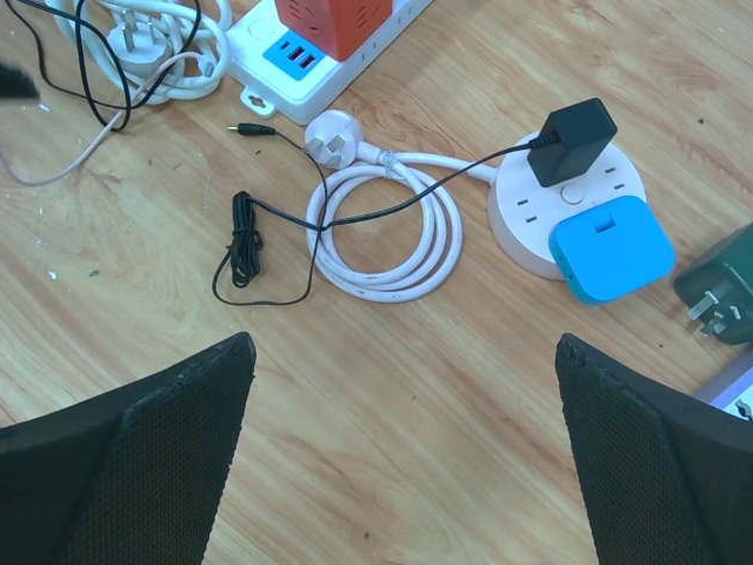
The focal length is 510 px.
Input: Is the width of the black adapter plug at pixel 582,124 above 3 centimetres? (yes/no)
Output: Yes
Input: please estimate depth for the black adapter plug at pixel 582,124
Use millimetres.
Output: Estimated at 287 millimetres.
